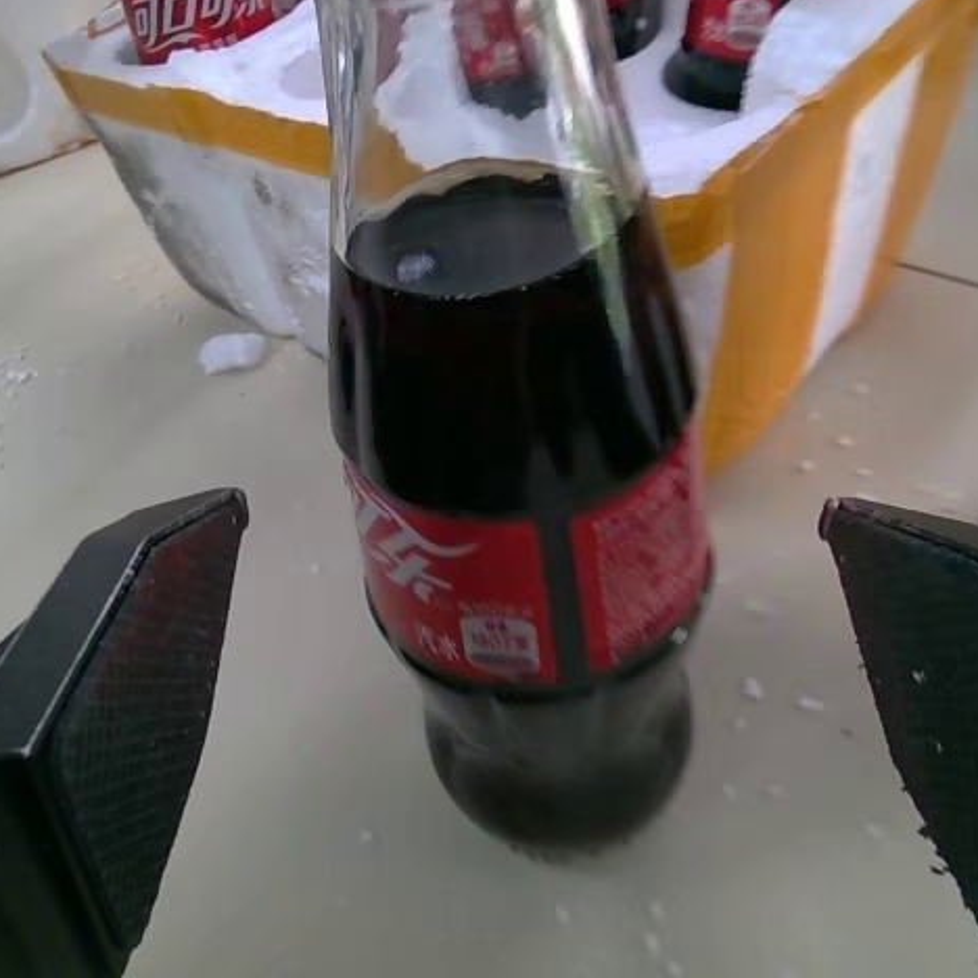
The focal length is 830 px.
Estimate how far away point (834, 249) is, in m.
0.203
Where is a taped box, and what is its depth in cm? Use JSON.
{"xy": [243, 195], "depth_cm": 24.3}
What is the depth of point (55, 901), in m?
0.062
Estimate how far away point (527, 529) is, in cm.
10.4
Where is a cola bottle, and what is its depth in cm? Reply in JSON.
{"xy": [536, 310], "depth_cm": 9.4}
